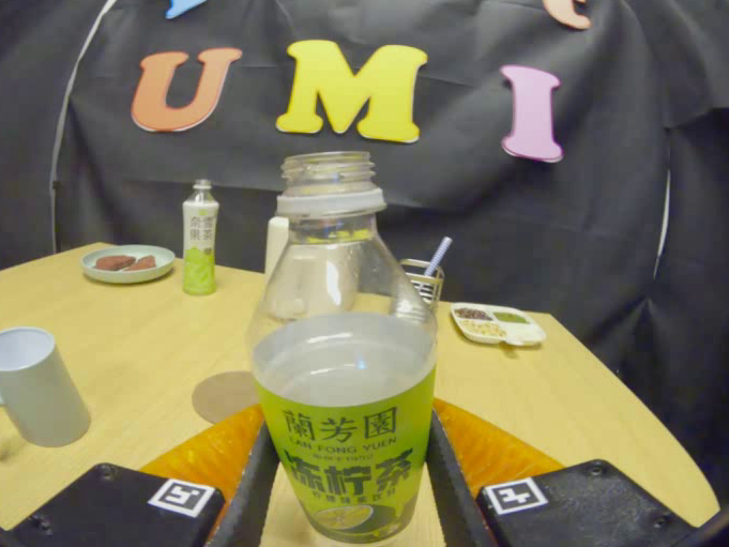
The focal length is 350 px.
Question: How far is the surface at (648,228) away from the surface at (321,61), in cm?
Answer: The surface at (648,228) and the surface at (321,61) sit about 98.5 cm from each other.

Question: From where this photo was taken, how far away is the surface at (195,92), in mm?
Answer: In this image, the depth of the surface at (195,92) is roughly 683 mm.

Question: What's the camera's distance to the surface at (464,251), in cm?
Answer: The surface at (464,251) lies at roughly 77.3 cm from the camera.

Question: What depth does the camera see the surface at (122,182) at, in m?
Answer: The surface at (122,182) is at a depth of 0.734 m.

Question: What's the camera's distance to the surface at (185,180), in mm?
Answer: The surface at (185,180) lies at roughly 740 mm from the camera.

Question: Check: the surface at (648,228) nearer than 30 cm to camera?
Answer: Nope.

